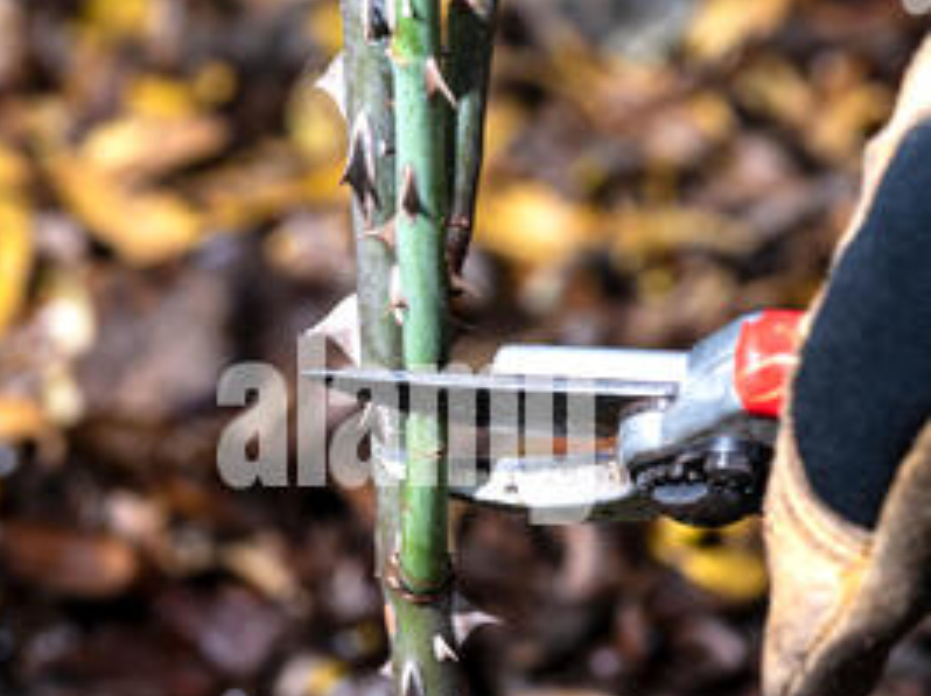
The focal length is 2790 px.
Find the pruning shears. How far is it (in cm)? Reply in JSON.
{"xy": [621, 421], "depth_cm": 45.7}
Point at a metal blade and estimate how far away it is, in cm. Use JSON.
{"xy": [502, 393], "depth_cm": 45.4}
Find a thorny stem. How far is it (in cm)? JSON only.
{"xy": [369, 99], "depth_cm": 43.9}
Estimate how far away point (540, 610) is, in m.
0.752
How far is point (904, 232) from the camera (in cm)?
42.6
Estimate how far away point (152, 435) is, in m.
0.801
